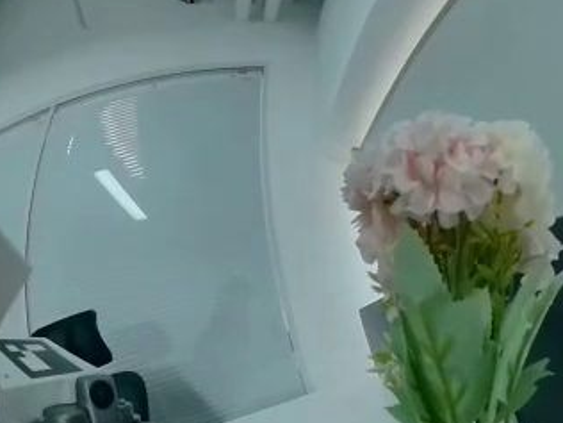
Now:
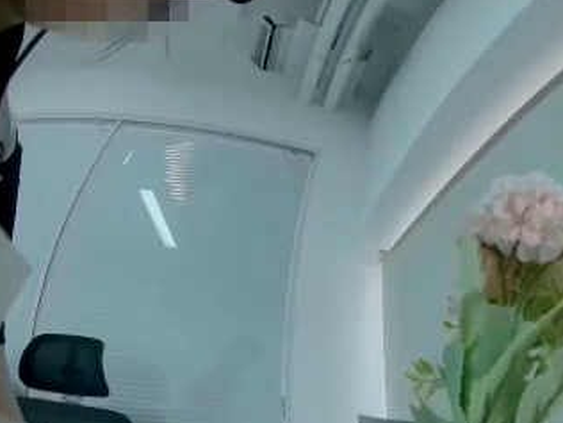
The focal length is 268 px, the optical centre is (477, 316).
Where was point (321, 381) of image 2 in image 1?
[318, 291]
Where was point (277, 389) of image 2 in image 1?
[276, 310]
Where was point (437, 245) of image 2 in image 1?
[409, 119]
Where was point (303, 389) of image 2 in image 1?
[302, 304]
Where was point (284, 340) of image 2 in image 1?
[272, 260]
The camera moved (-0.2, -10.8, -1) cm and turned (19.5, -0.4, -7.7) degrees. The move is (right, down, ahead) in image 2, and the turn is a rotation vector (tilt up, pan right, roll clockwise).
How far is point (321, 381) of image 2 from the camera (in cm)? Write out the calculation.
In image 1: (318, 291)
Lens distortion: too large to triangulate
Depth ≈ 96.5 cm
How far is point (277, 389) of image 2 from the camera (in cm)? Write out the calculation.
In image 1: (276, 310)
Lens distortion: too large to triangulate
Depth ≈ 87.4 cm
